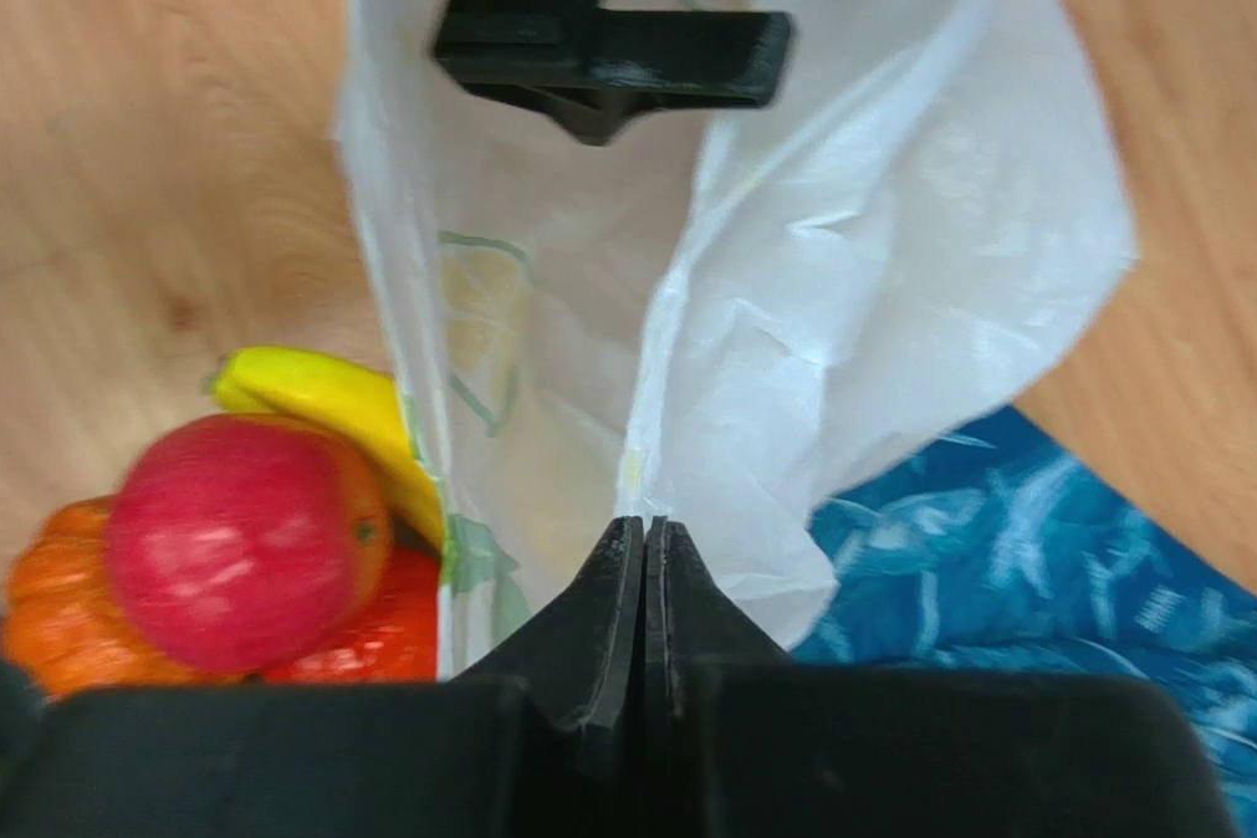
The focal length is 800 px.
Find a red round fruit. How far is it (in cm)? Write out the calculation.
Location: (246, 532)
Endpoints: (209, 416), (282, 659)
Apparent span = sqrt((282 - 209)**2 + (659 - 416)**2) = 254 px
Physical span ~ 7.7 cm
Depth = focal length * physical span / apparent span = 800 * 7.7 / 254 = 24.3 cm
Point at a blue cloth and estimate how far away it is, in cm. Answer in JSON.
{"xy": [1008, 570], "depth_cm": 39.6}
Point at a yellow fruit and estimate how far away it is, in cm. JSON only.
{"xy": [301, 383], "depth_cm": 26.2}
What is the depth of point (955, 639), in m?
0.387
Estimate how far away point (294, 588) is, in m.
0.230
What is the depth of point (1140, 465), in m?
0.418
